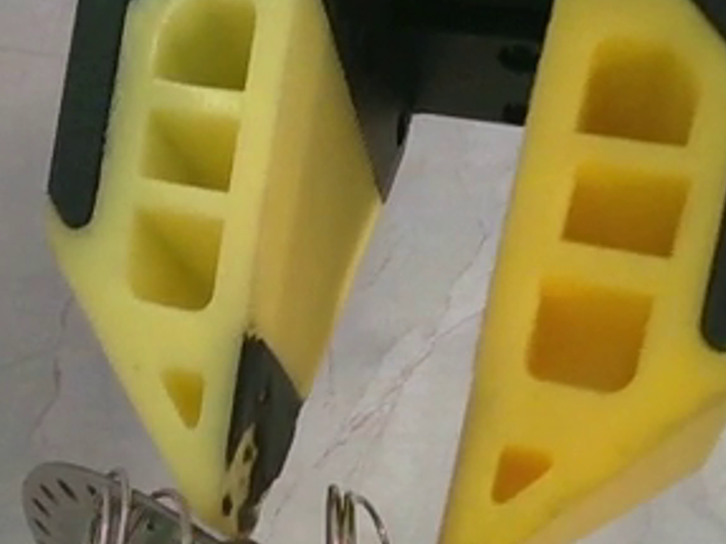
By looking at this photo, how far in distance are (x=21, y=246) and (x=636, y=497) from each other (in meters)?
0.27

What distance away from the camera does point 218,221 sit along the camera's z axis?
0.344 feet

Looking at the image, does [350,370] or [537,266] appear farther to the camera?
[350,370]

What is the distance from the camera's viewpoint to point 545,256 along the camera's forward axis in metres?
0.10

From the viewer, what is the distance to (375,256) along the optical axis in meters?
0.34

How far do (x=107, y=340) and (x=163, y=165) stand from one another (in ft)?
0.07

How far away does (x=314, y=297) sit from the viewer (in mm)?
126

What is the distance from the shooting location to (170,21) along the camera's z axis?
108 mm

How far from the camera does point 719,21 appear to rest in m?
0.09

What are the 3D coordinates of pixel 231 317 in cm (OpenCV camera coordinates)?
(-1.4, 0.5, 10.3)

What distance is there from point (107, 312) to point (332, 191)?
34 millimetres

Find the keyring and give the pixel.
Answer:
(342,540)

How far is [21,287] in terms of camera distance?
0.32 m

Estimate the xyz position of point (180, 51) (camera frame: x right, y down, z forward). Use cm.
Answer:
(-2.0, -2.5, 11.1)

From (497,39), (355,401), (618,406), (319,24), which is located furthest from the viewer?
(355,401)

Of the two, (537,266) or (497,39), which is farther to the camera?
(497,39)

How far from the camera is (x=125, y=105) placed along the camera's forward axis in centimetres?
10.8

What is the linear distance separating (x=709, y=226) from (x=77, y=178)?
0.216ft
